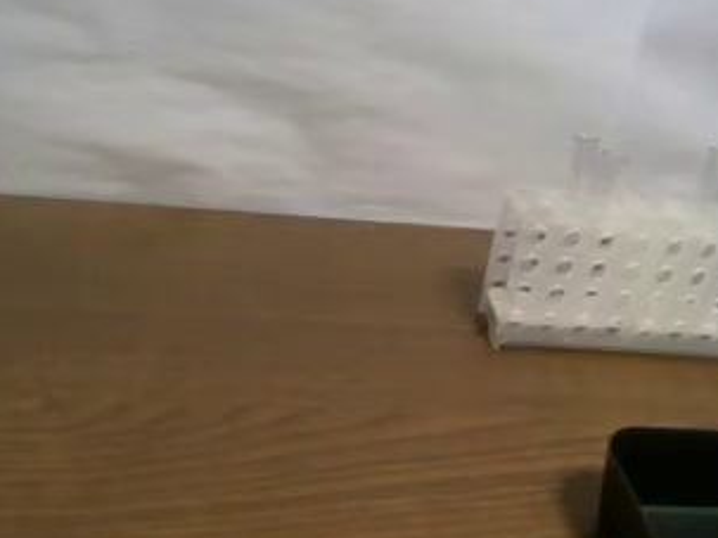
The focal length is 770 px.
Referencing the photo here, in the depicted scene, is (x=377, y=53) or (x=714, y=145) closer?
(x=377, y=53)

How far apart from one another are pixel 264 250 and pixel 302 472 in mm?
246

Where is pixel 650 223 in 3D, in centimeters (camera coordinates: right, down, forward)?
(18.2, -2.8, 48.1)

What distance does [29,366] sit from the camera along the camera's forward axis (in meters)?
0.421

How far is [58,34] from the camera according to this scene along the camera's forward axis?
22.11 inches

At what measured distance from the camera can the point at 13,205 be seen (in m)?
0.600

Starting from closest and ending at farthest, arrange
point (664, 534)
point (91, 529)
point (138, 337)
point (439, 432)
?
point (91, 529) < point (664, 534) < point (439, 432) < point (138, 337)

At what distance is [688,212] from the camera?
19.55 inches

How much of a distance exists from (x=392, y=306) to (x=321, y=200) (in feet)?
0.505

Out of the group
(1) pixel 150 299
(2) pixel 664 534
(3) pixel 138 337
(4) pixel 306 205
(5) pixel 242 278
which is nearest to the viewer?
(2) pixel 664 534

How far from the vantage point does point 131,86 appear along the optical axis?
0.586 meters

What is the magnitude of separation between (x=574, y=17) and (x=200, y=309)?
359 mm

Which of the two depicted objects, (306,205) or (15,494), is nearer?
(15,494)

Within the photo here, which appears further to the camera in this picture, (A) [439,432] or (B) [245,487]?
(A) [439,432]

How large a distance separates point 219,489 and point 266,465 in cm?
2.8

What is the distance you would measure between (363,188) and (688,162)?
27.9 centimetres

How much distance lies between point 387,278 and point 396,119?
0.446 feet

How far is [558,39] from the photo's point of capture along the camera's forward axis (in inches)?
23.74

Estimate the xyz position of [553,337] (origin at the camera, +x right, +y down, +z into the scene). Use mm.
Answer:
(128, 46, 506)

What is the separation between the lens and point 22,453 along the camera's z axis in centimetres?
35.8

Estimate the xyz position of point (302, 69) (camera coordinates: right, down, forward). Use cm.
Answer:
(-4.3, -15.1, 59.5)

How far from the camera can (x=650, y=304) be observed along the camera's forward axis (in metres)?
0.498

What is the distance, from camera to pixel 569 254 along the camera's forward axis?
18.97 inches
